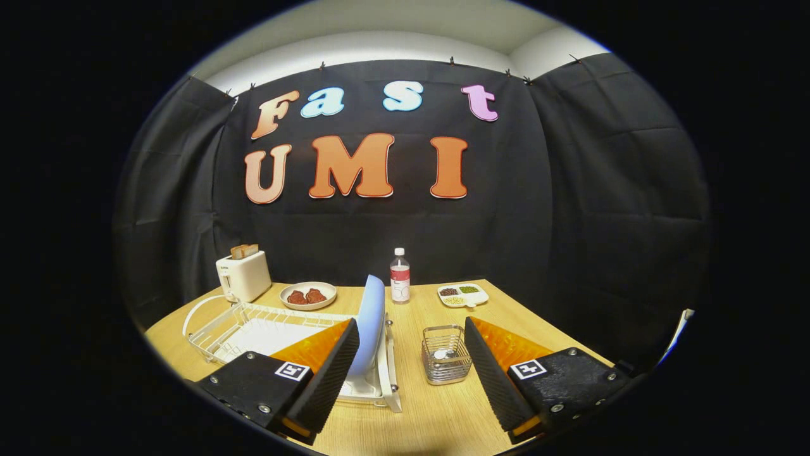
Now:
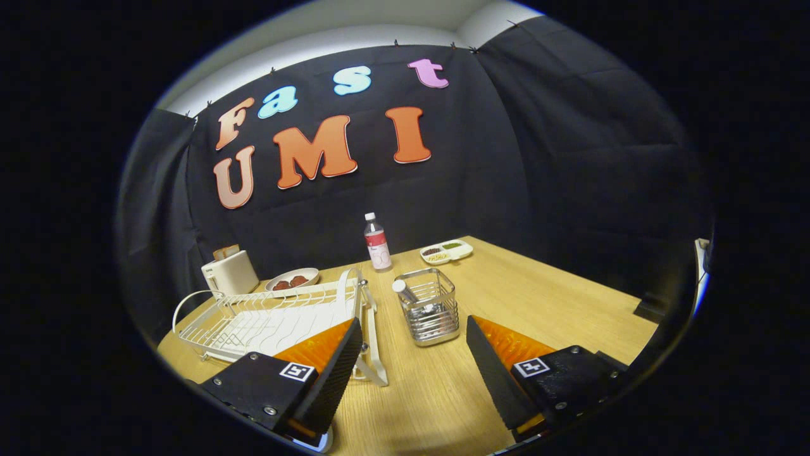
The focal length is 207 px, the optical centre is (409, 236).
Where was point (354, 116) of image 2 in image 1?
[399, 137]
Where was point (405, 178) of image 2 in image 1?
[437, 213]
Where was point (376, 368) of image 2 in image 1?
[393, 397]
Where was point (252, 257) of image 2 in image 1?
[269, 258]
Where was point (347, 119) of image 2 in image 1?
[391, 139]
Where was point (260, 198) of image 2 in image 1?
[288, 200]
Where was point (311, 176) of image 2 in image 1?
[345, 192]
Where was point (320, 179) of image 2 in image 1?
[353, 197]
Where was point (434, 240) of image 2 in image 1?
[452, 279]
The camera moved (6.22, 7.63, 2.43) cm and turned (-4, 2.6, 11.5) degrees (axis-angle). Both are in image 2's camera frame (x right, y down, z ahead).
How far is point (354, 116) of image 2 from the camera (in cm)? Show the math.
Match in image 1: (399, 137)
Lens distortion: too large to triangulate
Estimated depth: about 71.4 cm
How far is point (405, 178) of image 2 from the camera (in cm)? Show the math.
Match in image 1: (437, 213)
Lens distortion: too large to triangulate
Estimated depth: about 79.6 cm
